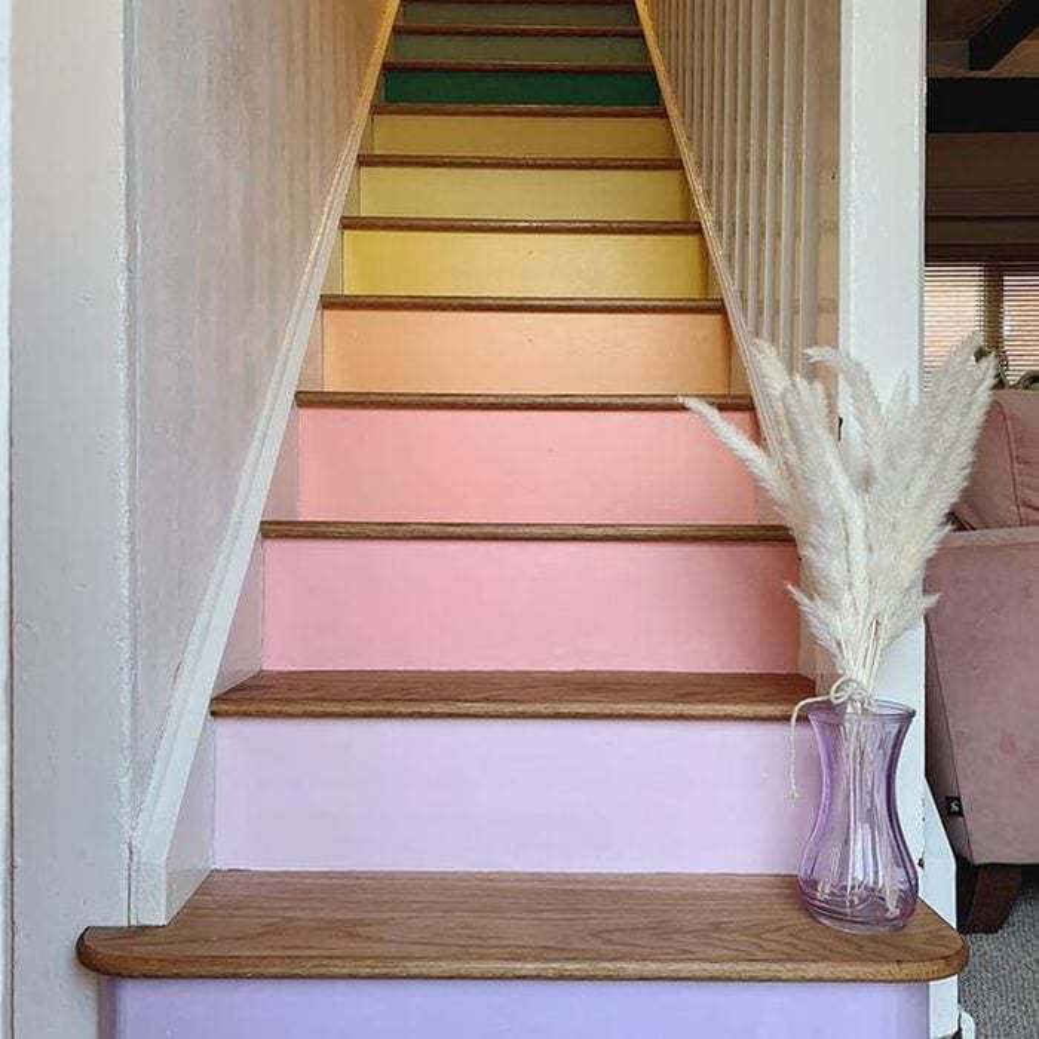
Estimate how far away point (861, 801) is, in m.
1.10
